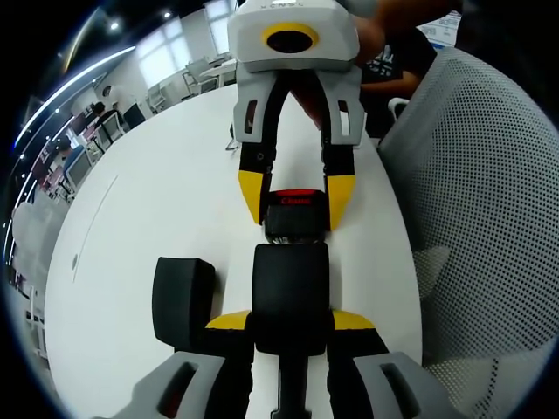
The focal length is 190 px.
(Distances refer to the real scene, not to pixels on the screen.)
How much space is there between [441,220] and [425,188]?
0.041 metres

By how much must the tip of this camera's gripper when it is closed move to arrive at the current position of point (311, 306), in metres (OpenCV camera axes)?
(0.010, -0.010, -0.019)

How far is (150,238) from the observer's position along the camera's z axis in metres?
0.173

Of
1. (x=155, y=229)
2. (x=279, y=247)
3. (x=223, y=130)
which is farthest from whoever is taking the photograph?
(x=223, y=130)

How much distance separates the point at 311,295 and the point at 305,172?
0.434 ft

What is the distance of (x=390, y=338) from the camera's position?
0.100 meters

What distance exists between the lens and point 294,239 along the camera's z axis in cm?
13.9

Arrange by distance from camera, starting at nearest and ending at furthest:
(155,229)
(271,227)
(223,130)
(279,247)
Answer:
(279,247) < (271,227) < (155,229) < (223,130)

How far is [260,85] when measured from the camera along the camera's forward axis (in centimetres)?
11.3

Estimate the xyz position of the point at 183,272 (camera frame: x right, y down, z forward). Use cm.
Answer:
(-7.5, 3.7, 11.6)

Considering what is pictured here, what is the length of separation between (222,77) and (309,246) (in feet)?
7.005

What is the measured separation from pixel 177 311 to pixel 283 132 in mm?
246

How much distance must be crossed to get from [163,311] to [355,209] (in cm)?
18.2

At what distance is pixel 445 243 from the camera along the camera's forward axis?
0.410 feet

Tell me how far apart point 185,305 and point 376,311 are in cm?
13.7

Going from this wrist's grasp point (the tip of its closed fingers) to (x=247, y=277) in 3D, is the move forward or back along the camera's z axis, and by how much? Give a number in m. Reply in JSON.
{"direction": "forward", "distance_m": 0.025}

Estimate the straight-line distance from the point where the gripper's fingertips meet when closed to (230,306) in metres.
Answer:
0.050

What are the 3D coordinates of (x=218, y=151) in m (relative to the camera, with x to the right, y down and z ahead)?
(-0.098, -0.101, 0.238)

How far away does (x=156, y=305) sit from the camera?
105 mm

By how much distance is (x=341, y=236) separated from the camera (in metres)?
0.149

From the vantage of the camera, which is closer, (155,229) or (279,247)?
(279,247)

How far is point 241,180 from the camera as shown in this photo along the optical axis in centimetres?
14.1

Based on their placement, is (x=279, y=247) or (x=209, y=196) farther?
(x=209, y=196)

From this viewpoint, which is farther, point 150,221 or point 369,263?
point 150,221

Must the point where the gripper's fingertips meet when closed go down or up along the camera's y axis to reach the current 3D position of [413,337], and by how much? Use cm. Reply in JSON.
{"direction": "down", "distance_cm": 2.9}

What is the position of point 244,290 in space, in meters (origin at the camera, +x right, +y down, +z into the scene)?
(-0.034, 0.053, 0.135)

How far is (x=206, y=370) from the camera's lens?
45 mm
